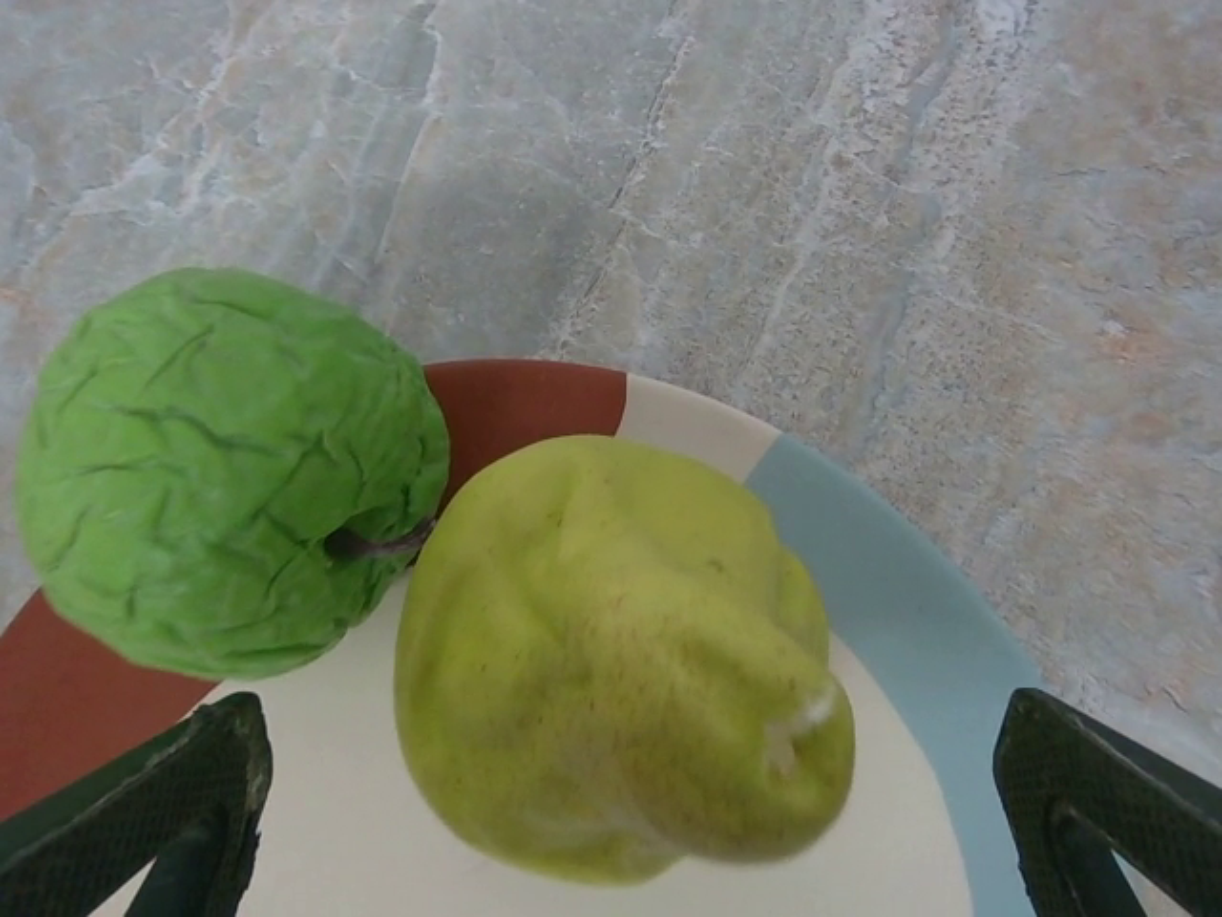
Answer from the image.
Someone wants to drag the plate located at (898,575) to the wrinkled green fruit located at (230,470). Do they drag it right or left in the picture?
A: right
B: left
B
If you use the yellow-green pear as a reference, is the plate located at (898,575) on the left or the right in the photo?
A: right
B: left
A
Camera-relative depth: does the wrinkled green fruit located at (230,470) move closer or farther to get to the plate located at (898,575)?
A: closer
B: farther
B
